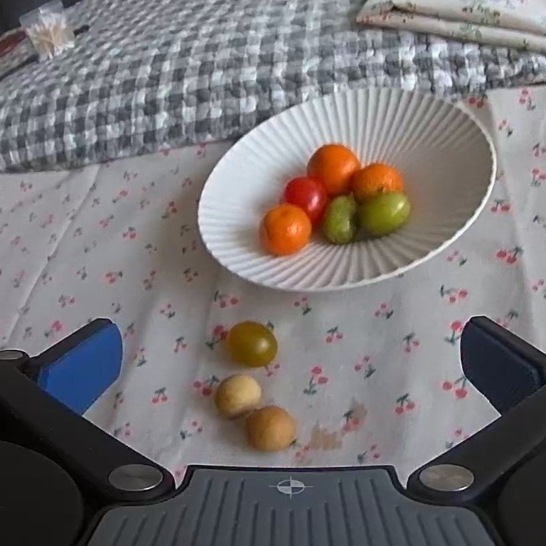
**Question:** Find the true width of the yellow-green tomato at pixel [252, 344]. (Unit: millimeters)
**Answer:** 31 millimeters

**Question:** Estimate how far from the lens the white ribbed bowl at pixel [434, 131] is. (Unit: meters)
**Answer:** 0.400 meters

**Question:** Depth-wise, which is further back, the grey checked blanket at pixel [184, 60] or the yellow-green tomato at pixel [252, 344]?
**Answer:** The grey checked blanket

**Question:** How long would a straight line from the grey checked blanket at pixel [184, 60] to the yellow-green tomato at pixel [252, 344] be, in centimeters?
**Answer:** 35.2 centimeters

